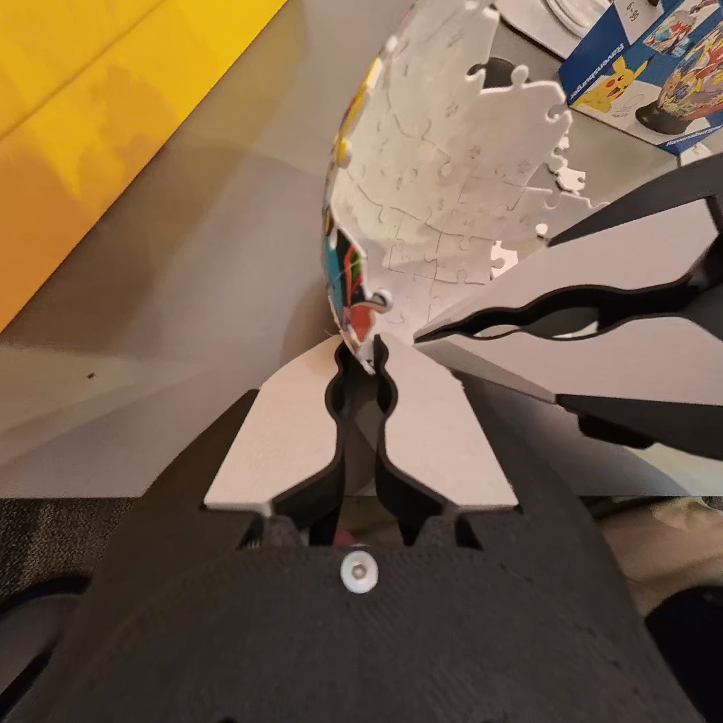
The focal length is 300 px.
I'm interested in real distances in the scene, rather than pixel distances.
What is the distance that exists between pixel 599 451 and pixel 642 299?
0.451ft

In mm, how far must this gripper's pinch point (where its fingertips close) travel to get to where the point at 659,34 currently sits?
342

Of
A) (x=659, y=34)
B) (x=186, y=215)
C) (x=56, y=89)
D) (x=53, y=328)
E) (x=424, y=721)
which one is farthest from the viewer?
(x=659, y=34)

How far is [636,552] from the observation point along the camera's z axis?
196mm

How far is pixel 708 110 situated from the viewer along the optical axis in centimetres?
29.9

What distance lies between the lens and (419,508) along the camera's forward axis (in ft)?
0.220

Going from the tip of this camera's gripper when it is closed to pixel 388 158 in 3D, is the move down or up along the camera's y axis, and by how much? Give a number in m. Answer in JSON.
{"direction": "up", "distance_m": 0.063}

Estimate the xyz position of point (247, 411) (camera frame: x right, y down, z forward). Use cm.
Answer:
(-3.2, 1.4, 8.6)

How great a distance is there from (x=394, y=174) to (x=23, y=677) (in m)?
0.831

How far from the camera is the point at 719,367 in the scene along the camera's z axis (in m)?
0.080

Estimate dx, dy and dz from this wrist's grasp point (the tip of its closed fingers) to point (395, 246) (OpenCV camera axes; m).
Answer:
(0.016, -0.044, 0.000)

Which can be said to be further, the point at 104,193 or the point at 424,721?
the point at 104,193

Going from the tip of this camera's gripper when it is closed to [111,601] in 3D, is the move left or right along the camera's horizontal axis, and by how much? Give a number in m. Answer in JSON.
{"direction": "left", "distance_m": 0.041}

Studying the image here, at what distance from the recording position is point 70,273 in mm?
112

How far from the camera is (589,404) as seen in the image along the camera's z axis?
0.094 m

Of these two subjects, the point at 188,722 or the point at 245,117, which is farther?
the point at 245,117

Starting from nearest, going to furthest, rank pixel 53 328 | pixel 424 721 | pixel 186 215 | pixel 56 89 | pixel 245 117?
pixel 424 721
pixel 56 89
pixel 53 328
pixel 186 215
pixel 245 117

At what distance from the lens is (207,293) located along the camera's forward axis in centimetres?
12.9

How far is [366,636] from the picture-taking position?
0.139ft

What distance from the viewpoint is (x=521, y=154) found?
12.7cm

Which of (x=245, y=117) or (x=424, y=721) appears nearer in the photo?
(x=424, y=721)

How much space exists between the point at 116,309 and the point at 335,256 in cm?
9.2

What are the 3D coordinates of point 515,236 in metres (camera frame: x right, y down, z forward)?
(0.077, -0.063, 0.153)

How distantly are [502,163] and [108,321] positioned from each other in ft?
0.559

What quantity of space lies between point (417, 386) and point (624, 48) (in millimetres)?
353

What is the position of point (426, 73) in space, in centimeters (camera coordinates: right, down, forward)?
(2.0, -9.0, 9.5)

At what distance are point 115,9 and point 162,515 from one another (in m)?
0.129
